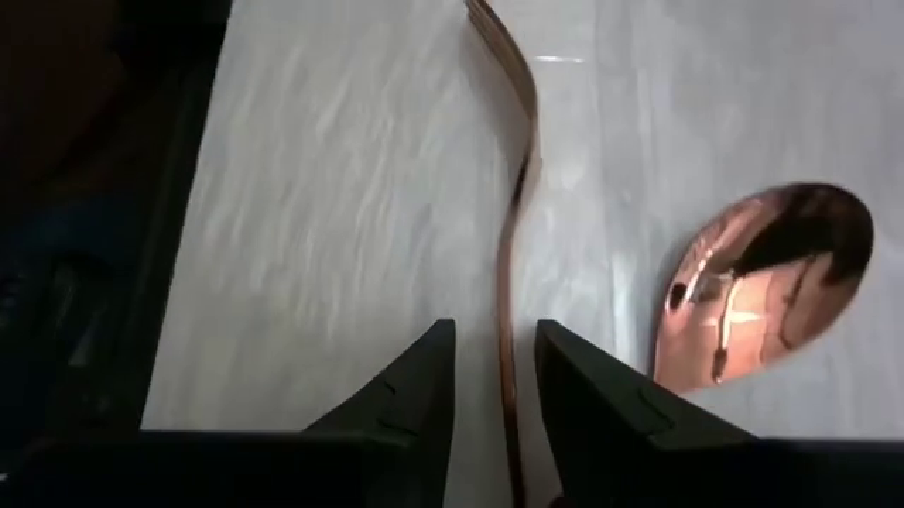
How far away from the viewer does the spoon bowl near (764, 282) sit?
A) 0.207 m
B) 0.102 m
B

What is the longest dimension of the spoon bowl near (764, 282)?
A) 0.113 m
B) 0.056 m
B

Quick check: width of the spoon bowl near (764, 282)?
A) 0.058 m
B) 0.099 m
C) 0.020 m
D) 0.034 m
D

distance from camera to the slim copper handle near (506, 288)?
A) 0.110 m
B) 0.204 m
A

